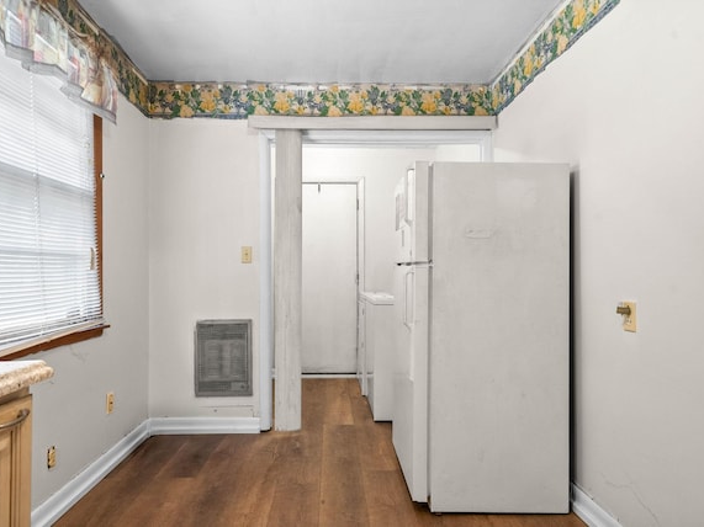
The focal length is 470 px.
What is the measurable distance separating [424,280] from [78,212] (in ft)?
5.55

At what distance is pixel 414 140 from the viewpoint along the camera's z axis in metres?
3.36

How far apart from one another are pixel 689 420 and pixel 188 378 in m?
2.75

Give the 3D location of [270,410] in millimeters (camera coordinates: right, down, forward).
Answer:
(-560, 1011, 3231)

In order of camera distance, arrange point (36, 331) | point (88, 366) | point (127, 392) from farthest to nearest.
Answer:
point (127, 392), point (88, 366), point (36, 331)

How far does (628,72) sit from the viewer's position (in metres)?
1.82

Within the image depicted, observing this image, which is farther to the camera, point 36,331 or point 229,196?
point 229,196

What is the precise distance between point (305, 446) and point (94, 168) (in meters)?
2.00

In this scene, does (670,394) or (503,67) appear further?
(503,67)

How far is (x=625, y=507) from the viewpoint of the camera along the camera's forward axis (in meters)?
1.85

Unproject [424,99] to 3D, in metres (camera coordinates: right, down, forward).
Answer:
(0.50, -1.13, 3.28)

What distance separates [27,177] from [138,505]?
60.5 inches

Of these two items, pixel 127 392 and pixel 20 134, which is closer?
pixel 20 134

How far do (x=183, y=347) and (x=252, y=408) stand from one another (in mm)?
624

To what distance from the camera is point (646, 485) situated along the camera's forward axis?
1734 millimetres

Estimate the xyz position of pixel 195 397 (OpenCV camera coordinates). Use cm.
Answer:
(-107, 91, 318)

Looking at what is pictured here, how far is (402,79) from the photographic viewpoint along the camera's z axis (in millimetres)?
3169

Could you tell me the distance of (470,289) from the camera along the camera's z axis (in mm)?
2156

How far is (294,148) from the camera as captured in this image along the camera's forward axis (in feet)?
10.6

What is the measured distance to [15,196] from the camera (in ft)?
5.88

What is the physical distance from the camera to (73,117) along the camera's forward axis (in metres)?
2.23

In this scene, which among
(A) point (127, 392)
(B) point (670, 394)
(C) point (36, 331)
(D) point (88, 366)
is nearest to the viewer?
(B) point (670, 394)

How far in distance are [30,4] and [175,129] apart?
1.45 m
